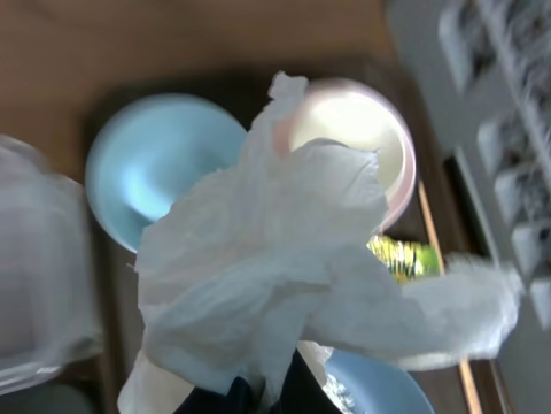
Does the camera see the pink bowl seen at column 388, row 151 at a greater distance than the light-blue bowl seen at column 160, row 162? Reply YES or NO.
NO
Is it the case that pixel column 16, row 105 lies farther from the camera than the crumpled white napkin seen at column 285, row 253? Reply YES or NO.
YES
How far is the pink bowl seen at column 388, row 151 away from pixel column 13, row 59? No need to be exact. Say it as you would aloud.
thirteen inches
